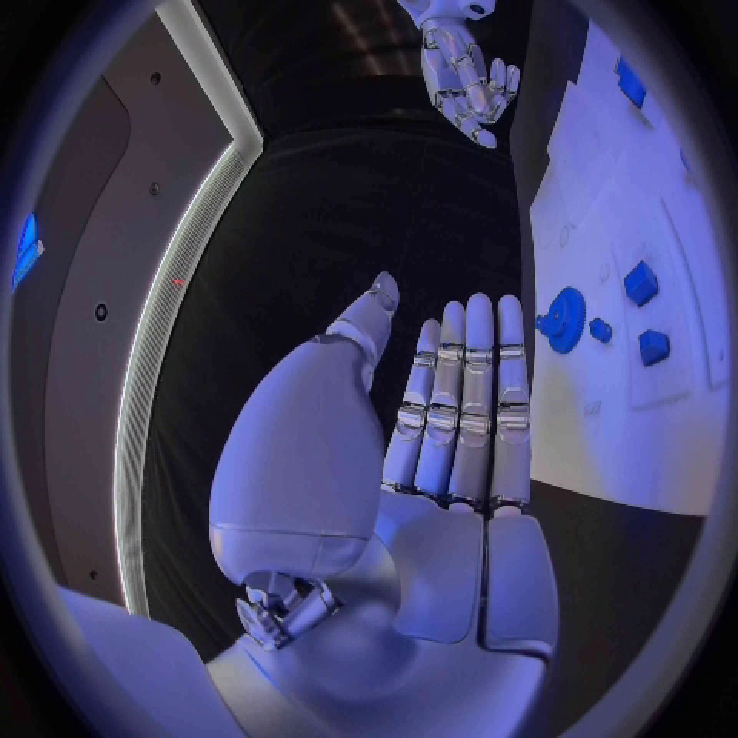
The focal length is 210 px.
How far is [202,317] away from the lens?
91.9 centimetres

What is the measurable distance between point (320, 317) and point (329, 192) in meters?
0.51

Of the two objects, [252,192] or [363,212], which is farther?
[252,192]

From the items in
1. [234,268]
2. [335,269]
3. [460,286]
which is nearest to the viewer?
[460,286]

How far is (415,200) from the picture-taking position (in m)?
0.67

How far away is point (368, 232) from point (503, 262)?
47.0cm

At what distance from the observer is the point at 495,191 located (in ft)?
1.96

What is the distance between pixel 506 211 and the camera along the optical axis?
572 mm

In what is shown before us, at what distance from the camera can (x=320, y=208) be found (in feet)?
2.60

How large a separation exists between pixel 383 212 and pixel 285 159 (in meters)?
0.93

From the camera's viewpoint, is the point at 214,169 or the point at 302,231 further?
the point at 214,169

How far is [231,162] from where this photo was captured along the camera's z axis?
1.09 metres

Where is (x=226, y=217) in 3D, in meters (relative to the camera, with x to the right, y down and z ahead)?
(-1.001, -0.843, 1.093)

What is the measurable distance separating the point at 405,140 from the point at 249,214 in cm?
91.6

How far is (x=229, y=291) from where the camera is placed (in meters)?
0.88

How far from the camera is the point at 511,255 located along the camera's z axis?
0.56 m

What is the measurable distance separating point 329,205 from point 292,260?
25.1cm

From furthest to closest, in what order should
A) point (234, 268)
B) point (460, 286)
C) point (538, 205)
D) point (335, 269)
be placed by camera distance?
point (234, 268) > point (335, 269) > point (460, 286) > point (538, 205)

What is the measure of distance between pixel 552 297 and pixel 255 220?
1285 mm

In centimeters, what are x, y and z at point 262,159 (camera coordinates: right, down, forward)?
(-84.1, -129.6, 116.2)

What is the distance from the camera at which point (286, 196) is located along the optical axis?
902 mm

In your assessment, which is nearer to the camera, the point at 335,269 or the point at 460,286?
the point at 460,286

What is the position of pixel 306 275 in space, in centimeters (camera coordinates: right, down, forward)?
(-24.6, -28.4, 73.9)
